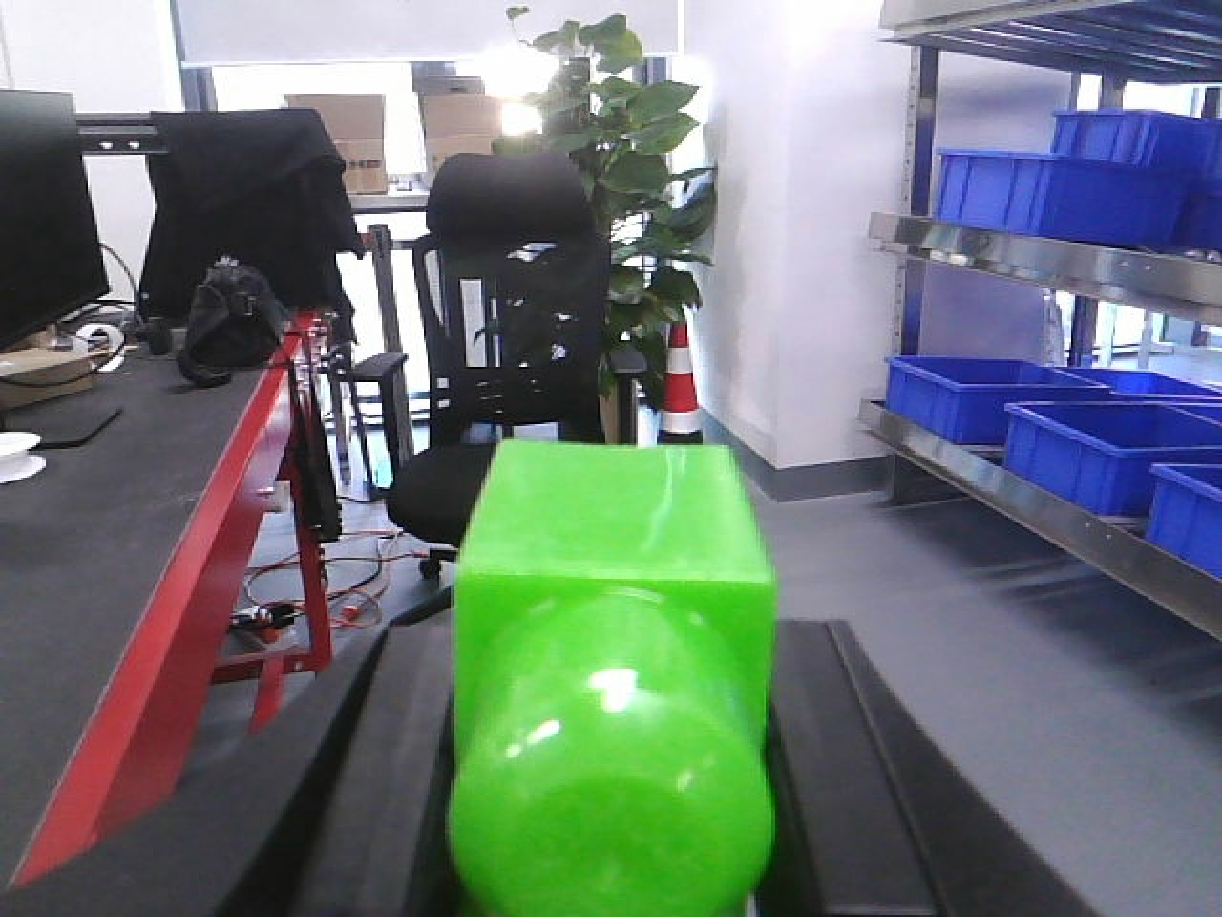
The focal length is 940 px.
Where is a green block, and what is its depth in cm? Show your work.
Position in the image: (615, 554)
Edge pixels: (454, 678), (769, 681)
Size in pixels = √((769 - 454)² + (681 - 678)²) = 315 px
True size ≈ 3.0 cm
Depth = focal length × true size / size in pixels = 940 × 3.0 / 315 = 9.0 cm
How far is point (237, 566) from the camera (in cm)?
106.0
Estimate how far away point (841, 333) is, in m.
2.68
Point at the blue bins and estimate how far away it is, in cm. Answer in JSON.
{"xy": [965, 400], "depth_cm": 226.5}
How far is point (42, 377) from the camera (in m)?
1.47
